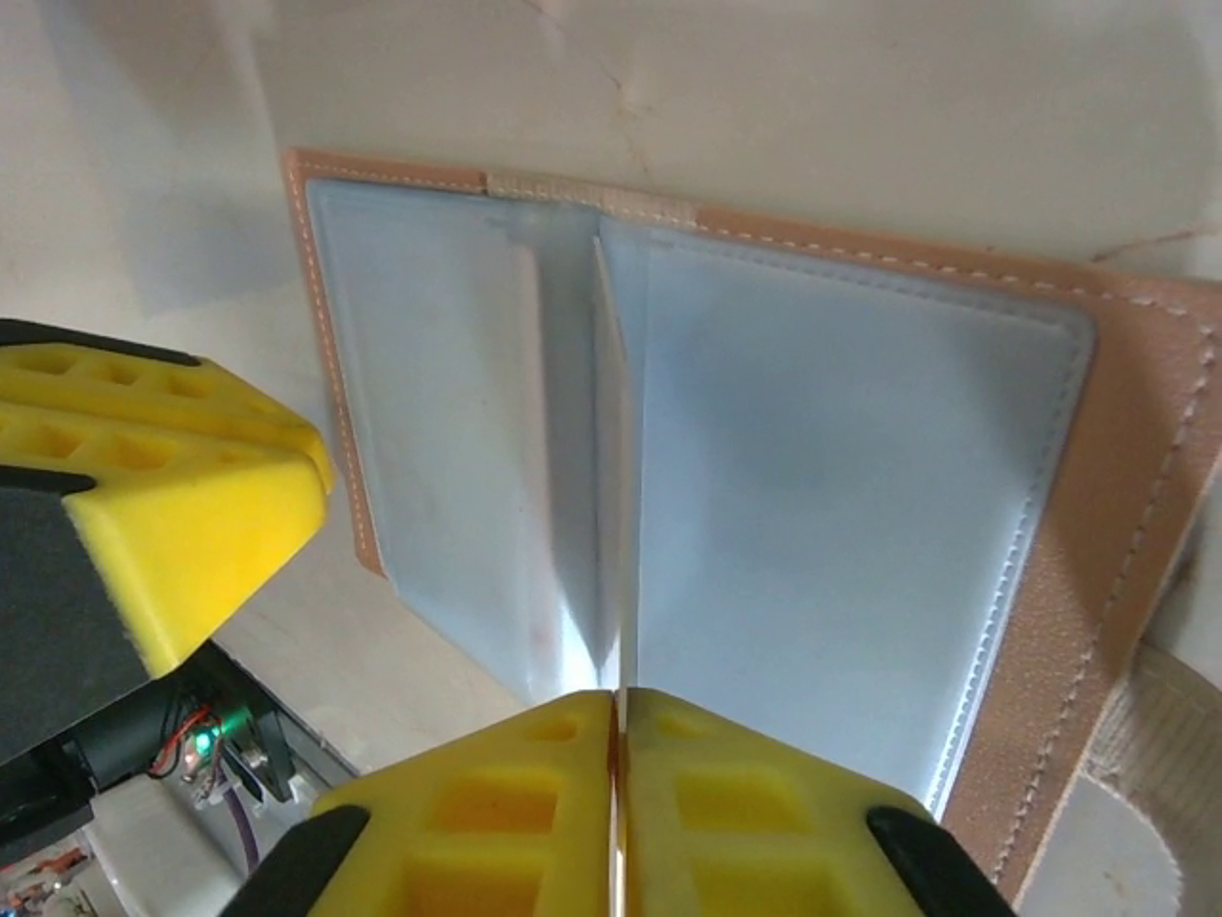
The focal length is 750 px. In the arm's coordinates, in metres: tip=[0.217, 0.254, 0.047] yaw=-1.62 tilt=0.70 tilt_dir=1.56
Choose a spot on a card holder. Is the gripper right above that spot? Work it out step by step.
Card holder: pixel (821, 486)
Going straight down, the gripper lands at: (758, 596)
Error right in the image ≈ 0.008 m
Error up in the image ≈ 0.022 m
Image right, in the arm's axes = (cos(yaw), sin(yaw)) = (cos(-1.62), sin(-1.62)) = (-0.049, -0.999)
Image up, in the arm's axes = (-sin(yaw), cos(yaw)) = (0.999, -0.049)
Move = error right × image right + error up × image up = 0.008 × (-0.049, -0.999) + 0.022 × (0.999, -0.049) = (0.022, -0.009) m
New position = tip + move = (0.217, 0.254) + (0.022, -0.009) = (0.239, 0.245) m
Distance to move = √(0.022² + (-0.009)²) = 0.024 m
Lined up (within 0.02 m)? 0.024 ≥ 0.02, so no
